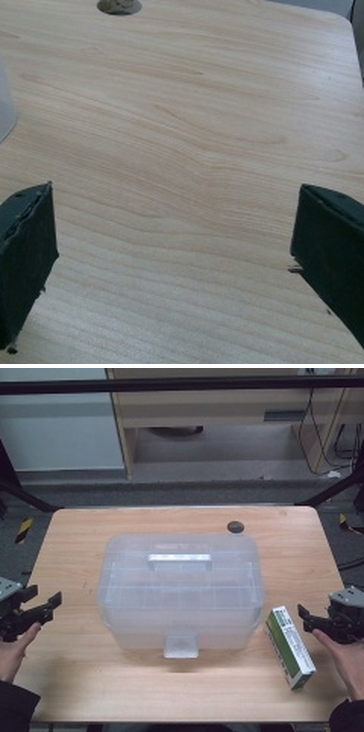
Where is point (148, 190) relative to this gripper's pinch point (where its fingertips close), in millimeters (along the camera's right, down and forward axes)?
(-17, -1, 88)

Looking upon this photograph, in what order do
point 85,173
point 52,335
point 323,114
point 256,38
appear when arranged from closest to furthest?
1. point 52,335
2. point 85,173
3. point 323,114
4. point 256,38

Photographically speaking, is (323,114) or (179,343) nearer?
(179,343)

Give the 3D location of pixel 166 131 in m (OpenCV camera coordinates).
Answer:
(-0.012, -0.036, 0.237)

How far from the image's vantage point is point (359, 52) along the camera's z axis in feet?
4.668

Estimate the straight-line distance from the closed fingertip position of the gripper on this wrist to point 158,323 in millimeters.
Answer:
72

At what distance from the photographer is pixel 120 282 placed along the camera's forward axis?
0.532 ft

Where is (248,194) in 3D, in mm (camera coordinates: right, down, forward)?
(40, 8, 209)

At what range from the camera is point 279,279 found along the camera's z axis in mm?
176

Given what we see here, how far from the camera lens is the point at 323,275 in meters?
0.088

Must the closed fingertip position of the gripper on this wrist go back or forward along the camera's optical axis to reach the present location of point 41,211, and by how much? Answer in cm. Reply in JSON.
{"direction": "back", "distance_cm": 3.1}

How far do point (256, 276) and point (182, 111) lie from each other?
134 millimetres

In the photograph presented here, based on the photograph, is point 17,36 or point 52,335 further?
point 17,36

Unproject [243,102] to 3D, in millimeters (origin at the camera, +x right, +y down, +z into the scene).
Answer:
(48, -63, 269)

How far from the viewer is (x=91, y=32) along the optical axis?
315 millimetres

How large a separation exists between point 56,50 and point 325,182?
246 mm

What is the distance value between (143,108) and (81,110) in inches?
1.85

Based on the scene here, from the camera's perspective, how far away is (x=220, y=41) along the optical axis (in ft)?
1.078

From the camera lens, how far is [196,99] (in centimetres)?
26.5

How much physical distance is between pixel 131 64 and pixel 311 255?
243 mm

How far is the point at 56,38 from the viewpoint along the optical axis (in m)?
0.301

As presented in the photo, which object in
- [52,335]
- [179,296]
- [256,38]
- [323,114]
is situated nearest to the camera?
[52,335]

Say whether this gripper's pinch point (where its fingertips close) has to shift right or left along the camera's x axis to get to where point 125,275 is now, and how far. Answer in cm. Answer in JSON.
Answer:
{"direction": "left", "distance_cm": 2.5}

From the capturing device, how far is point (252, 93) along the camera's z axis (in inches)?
10.97

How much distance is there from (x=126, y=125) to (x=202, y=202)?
8.3 centimetres

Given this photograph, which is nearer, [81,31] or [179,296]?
[179,296]

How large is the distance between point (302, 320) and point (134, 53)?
24.9cm
